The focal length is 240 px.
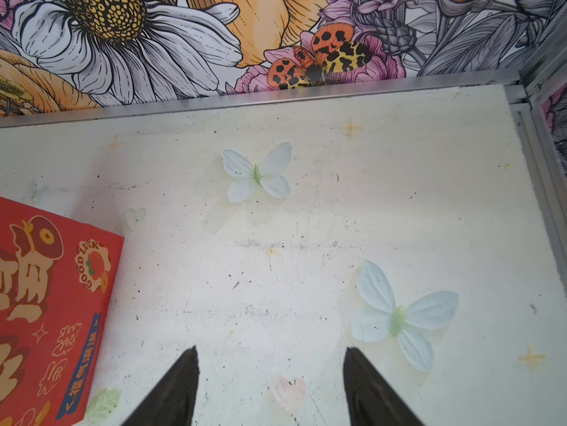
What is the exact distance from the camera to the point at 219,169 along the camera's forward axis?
34.8cm

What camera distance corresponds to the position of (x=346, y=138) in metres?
0.344

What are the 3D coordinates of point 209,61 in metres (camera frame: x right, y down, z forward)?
(-0.111, -0.210, 0.361)

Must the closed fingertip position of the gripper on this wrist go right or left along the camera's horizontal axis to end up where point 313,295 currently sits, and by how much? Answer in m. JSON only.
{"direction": "right", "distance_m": 0.041}

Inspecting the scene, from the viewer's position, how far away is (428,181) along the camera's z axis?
31.2 centimetres

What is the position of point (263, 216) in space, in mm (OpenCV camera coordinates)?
(-28, 6, 317)

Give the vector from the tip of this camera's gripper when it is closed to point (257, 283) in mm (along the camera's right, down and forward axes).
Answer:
(-27, 27, 198)

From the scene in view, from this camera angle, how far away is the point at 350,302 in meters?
0.273

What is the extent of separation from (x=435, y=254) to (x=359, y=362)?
25.3cm

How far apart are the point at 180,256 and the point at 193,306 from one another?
0.063 meters

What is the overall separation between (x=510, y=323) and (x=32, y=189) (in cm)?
67.3

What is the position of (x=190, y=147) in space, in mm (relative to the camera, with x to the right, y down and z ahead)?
(-146, -93, 366)

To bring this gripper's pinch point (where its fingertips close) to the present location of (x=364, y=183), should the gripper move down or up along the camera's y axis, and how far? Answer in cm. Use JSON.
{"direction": "up", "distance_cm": 9.0}

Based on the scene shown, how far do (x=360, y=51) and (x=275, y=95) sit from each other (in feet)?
0.440

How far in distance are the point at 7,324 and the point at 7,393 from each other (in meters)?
0.056

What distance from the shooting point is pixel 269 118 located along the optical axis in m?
0.369

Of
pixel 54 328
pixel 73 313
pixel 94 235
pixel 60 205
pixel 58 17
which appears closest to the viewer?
pixel 54 328

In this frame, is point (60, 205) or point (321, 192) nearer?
point (321, 192)

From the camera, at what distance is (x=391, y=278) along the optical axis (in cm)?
27.8

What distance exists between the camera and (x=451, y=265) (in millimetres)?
277

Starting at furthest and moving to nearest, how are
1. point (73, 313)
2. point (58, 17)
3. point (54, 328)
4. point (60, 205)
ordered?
1. point (60, 205)
2. point (58, 17)
3. point (73, 313)
4. point (54, 328)

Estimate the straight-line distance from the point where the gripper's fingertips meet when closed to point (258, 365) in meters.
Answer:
0.199

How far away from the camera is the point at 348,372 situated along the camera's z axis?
0.275 ft

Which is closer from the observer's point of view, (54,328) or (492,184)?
(54,328)

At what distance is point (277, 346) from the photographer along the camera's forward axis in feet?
0.866

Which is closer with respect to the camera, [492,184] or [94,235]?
[94,235]

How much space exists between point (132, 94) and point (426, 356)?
55.8 centimetres
